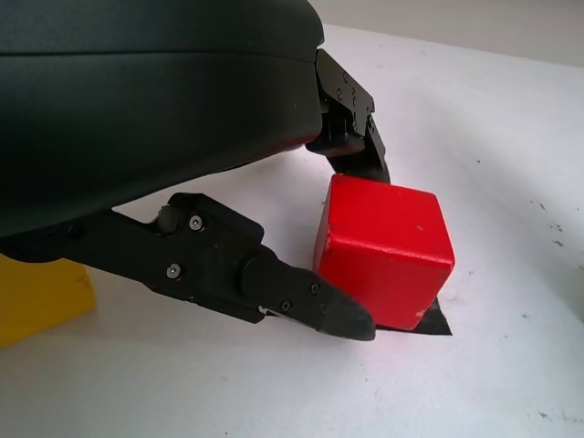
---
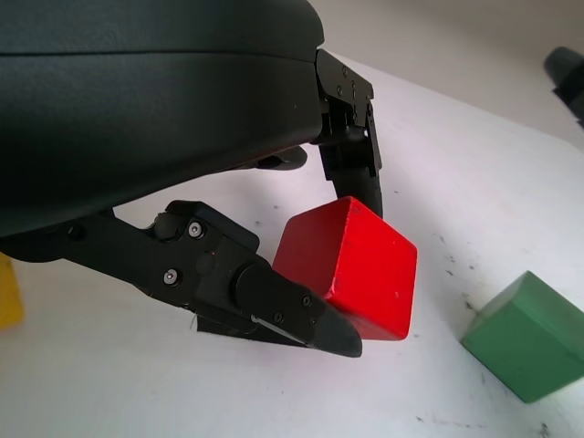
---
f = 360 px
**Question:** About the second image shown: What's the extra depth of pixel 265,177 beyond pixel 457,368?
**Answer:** 56mm

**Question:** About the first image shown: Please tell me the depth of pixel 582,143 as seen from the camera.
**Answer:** 350mm

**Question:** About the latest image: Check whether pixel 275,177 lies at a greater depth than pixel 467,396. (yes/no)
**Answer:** yes

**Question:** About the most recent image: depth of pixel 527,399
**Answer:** 203mm

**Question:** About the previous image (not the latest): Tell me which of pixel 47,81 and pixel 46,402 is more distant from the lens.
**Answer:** pixel 46,402

